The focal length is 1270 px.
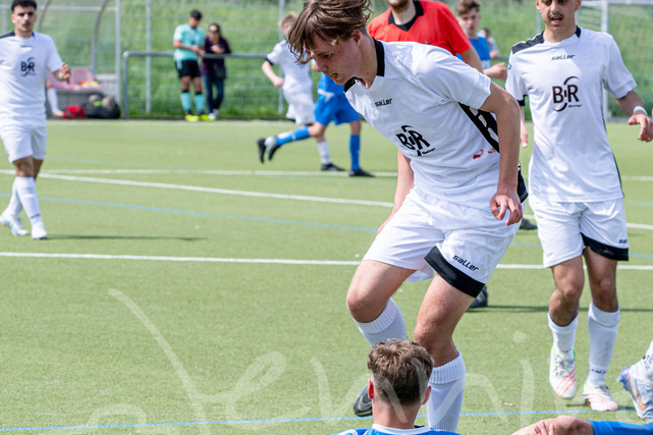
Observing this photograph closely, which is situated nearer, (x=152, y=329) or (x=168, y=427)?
(x=168, y=427)

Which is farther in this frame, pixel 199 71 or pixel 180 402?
pixel 199 71

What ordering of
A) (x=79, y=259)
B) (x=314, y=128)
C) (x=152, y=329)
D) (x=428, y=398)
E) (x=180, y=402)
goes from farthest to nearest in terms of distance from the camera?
(x=314, y=128), (x=79, y=259), (x=152, y=329), (x=180, y=402), (x=428, y=398)

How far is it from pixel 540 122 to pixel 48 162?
13.8 meters

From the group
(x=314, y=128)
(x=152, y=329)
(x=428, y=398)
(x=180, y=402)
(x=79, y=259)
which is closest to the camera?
(x=428, y=398)

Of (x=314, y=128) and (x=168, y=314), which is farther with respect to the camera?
(x=314, y=128)

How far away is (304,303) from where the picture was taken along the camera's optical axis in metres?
9.06

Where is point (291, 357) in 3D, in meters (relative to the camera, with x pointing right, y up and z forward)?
(-0.20, -0.81, 7.38)

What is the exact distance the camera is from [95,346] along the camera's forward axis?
7538mm

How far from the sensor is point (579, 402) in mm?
6581

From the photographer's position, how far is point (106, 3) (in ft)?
103

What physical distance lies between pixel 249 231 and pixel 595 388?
6.55m

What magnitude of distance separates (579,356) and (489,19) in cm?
2720

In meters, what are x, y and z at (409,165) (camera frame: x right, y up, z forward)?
(0.37, 0.23, 5.64)

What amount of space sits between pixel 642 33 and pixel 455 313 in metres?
28.7

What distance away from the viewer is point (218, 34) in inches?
1181

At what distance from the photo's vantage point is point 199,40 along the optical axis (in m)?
29.5

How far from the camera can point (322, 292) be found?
31.1 feet

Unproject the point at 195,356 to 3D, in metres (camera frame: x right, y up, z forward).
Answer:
(-0.76, -0.80, 7.36)

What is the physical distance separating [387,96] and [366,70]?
15 centimetres

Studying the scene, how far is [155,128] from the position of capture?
27161 mm

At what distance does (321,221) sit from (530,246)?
236 cm

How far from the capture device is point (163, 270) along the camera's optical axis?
33.8 feet
